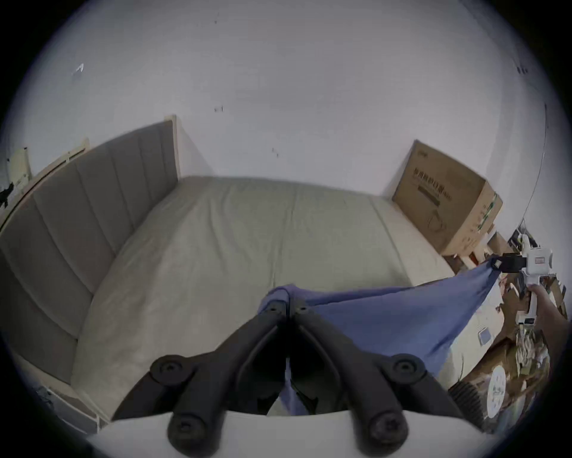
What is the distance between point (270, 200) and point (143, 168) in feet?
2.029

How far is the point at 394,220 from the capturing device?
941 mm

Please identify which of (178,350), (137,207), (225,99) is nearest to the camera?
(178,350)

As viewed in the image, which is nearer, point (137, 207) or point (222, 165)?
point (137, 207)

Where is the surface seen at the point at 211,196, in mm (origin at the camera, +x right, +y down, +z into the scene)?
(-379, -167, 790)

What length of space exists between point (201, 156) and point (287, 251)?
0.765 metres

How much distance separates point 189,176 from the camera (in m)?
0.923

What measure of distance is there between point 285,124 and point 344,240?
66.7 centimetres

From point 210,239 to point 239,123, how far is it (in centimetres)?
64.0

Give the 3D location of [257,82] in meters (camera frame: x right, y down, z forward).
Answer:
(-0.146, -0.748, 0.636)

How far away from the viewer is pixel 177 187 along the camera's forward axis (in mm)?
818

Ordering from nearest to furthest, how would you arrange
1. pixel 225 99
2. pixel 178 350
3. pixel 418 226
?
pixel 178 350
pixel 225 99
pixel 418 226

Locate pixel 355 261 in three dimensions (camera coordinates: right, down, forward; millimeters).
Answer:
(257, 117, 592)

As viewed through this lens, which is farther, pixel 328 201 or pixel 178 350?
pixel 328 201

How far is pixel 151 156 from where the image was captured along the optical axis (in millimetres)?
537

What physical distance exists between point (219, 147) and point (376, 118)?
93.0 cm

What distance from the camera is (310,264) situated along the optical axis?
54.7 centimetres

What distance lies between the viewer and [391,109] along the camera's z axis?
722mm

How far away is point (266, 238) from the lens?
61.5 centimetres

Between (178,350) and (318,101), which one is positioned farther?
(318,101)

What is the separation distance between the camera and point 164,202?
0.691m

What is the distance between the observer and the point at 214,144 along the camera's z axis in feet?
2.721

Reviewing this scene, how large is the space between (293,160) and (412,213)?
34.42 inches
